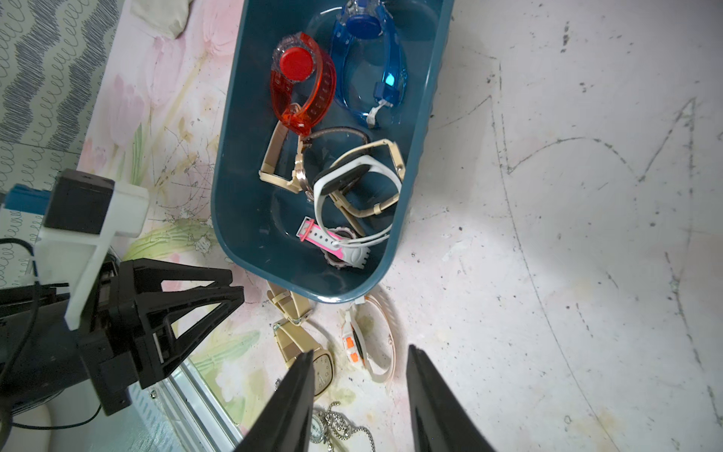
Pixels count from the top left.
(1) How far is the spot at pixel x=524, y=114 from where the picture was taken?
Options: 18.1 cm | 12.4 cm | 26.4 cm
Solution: 18.1 cm
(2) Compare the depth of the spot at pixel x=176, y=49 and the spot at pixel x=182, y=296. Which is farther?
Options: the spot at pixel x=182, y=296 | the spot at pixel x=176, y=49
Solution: the spot at pixel x=176, y=49
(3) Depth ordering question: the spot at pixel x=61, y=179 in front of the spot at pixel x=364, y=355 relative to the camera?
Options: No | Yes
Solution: Yes
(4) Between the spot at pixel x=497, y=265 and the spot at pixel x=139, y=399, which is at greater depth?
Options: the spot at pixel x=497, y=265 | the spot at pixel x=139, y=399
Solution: the spot at pixel x=139, y=399
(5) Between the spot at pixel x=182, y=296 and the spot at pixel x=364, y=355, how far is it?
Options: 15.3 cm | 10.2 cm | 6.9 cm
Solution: 15.3 cm
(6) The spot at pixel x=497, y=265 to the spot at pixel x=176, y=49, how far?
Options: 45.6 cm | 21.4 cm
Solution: 45.6 cm
